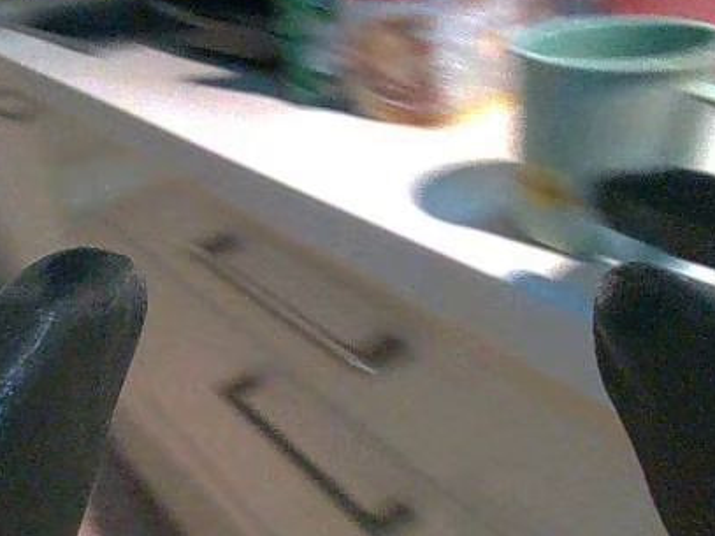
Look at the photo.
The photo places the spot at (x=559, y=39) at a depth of 30.2 centimetres.
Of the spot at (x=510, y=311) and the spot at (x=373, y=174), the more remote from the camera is the spot at (x=373, y=174).
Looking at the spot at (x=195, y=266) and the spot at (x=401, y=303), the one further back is the spot at (x=195, y=266).
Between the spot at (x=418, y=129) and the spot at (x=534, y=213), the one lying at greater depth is the spot at (x=418, y=129).
